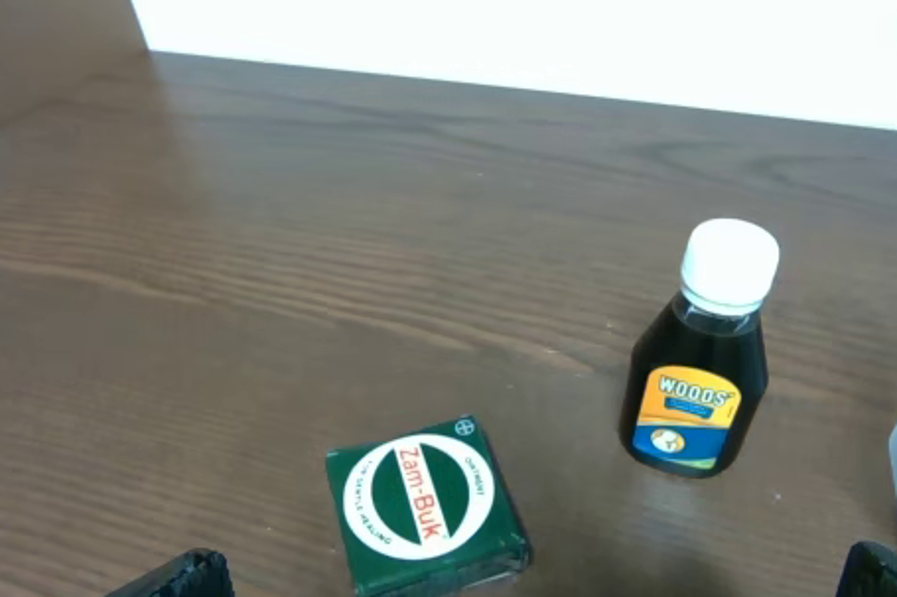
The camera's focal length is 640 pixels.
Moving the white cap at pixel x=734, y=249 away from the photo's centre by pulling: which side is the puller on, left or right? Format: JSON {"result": "right"}
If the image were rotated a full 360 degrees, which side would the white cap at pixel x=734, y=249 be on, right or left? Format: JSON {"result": "right"}
